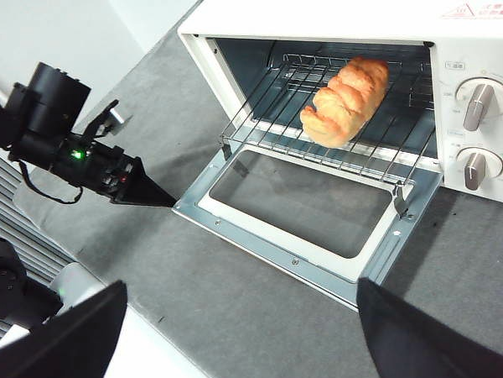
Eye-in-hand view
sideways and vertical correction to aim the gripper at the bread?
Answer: 10.5 cm to the right / 2.4 cm up
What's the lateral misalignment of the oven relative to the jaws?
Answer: 10.7 cm to the right
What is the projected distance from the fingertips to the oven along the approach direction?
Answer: about 31.3 cm
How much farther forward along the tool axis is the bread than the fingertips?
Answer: about 28.6 cm
